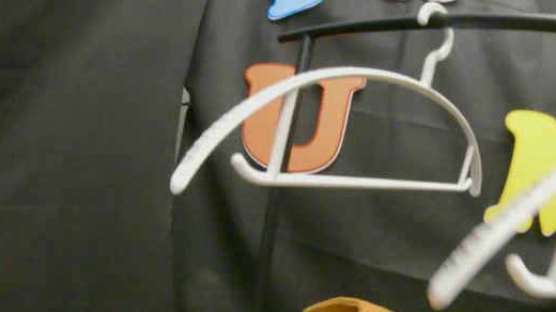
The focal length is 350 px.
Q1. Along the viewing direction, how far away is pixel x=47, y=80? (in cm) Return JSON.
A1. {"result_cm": 59.7}

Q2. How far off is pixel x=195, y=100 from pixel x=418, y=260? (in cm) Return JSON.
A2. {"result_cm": 69.5}

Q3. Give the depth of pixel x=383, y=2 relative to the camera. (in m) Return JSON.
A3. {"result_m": 0.709}

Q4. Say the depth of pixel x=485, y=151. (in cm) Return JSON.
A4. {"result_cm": 59.5}

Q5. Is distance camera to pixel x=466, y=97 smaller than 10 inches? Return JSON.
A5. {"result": false}

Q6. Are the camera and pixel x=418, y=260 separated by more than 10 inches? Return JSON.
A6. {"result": true}

